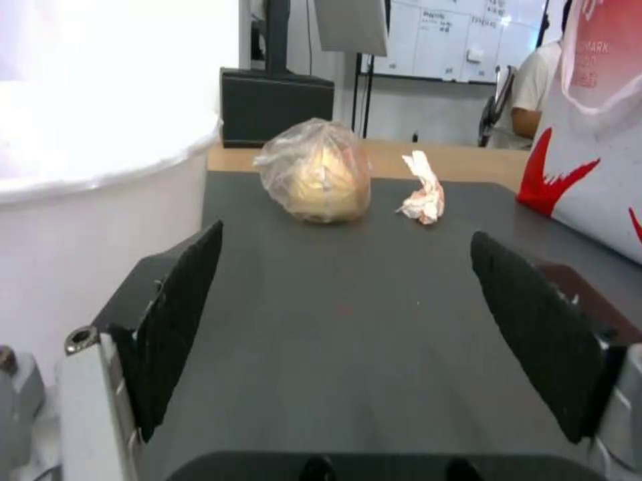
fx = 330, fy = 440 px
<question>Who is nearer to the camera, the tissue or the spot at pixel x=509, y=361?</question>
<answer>The spot at pixel x=509, y=361</answer>
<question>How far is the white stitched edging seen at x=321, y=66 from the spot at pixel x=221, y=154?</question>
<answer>I can't spot any white stitched edging.</answer>
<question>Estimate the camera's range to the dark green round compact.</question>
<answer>I don't see the dark green round compact anywhere in the frame.</answer>
